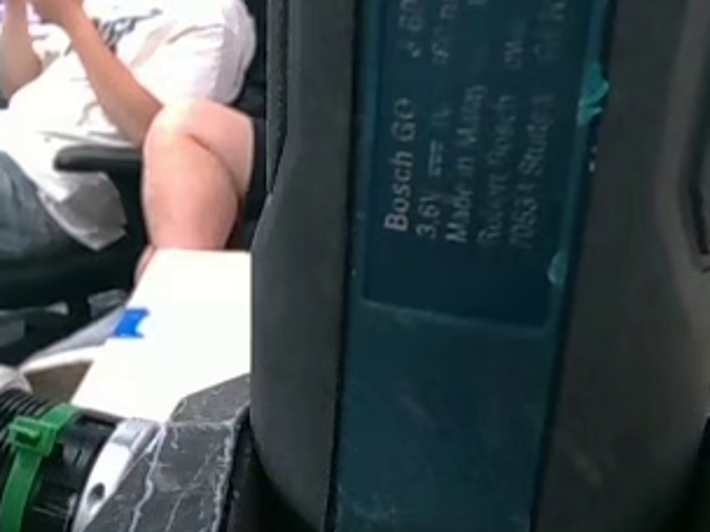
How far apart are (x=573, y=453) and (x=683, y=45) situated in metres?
0.028

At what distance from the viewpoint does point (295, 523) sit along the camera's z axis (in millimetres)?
73

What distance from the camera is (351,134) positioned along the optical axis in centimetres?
6.1

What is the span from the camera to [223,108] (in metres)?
1.447

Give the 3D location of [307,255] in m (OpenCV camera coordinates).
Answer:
(-0.003, -0.001, 0.065)

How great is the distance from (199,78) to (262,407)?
4.901ft

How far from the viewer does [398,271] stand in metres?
0.062

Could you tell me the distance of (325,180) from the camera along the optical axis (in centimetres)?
6.3

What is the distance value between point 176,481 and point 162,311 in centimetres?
53.6

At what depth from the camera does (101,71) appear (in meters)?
1.497

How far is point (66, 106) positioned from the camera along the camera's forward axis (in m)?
1.600

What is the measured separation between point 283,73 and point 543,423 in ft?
0.099

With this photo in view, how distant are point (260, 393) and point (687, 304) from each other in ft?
0.107

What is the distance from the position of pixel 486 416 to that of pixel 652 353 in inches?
0.48

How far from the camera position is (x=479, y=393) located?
0.205 feet

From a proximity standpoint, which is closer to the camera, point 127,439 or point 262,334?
point 262,334

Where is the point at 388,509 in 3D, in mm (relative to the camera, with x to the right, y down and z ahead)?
(3, 18, 68)

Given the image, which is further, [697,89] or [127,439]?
[127,439]

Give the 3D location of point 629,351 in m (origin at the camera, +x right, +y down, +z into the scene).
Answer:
(0.019, 0.006, 0.062)

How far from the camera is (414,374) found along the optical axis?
6.3cm

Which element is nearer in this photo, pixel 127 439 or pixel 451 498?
pixel 451 498
